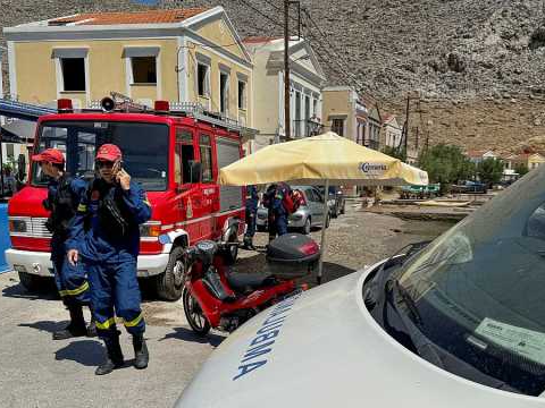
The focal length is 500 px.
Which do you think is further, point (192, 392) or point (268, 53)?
point (268, 53)

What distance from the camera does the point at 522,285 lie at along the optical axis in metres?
1.47

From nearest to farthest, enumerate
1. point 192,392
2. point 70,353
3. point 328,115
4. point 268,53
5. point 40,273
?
1. point 192,392
2. point 70,353
3. point 40,273
4. point 268,53
5. point 328,115

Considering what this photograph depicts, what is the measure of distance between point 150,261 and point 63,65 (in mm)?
21176

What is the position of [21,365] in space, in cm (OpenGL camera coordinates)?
(-231, -149, -468)

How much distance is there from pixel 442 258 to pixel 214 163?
6592mm

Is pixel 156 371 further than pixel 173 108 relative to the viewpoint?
No

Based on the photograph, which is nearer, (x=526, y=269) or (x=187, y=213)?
(x=526, y=269)

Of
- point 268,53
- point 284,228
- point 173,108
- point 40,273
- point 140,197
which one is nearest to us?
point 140,197

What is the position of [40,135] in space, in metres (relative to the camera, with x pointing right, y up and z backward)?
(-3.15, 0.93, -6.91)

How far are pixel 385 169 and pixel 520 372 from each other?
17.5 ft

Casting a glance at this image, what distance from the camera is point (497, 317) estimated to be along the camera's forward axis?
1351mm

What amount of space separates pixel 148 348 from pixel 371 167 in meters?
3.37

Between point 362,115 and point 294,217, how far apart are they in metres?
30.6

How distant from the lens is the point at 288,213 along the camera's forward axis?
11.0 m

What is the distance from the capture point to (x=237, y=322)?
4936mm

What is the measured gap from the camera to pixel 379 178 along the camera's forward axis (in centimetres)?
630

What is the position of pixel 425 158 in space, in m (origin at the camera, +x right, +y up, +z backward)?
(13.04, 3.93, -42.12)

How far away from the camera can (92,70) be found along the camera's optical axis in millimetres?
24043

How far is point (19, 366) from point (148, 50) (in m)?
20.8

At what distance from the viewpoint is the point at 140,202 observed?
4.07 meters

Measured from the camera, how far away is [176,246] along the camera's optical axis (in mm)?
6703

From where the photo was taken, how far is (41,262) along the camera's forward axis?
21.1ft
